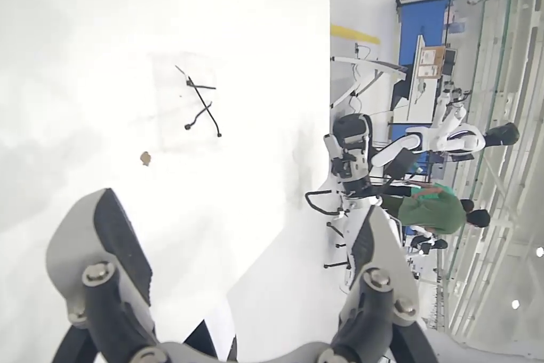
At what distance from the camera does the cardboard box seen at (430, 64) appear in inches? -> 73.3 inches
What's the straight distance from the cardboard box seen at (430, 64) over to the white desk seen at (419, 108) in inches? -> 15.4 inches
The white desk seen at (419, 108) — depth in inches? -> 85.0 inches
